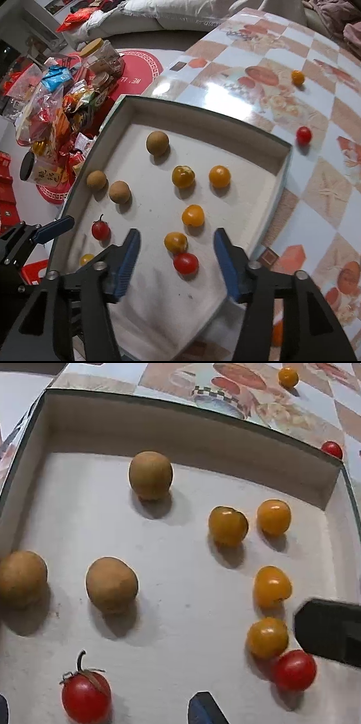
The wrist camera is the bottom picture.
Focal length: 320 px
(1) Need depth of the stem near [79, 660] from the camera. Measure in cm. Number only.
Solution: 13.7
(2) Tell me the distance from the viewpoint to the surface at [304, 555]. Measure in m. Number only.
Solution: 0.204
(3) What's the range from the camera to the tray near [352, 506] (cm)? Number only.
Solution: 20.0
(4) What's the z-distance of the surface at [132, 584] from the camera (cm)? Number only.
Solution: 14.2
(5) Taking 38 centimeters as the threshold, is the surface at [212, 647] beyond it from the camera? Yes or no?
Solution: no
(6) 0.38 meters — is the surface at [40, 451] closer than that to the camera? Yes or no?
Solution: yes
